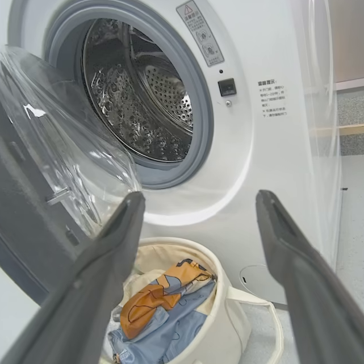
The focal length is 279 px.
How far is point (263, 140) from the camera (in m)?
0.385
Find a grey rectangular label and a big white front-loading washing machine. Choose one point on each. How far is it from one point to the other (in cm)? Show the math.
Grey rectangular label: pixel (200, 31), depth ~ 36.1 cm
Big white front-loading washing machine: pixel (288, 160), depth ~ 38.5 cm
Offset in the image plane ~ 20.7 cm
Depth offset = 38.5 - 36.1 = 2.4 cm
Straight-line distance = sqrt(offset in the image plane**2 + depth offset**2) = sqrt(20.7**2 + 2.4**2) = 20.8 cm
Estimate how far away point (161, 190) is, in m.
0.576
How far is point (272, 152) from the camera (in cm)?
38.9
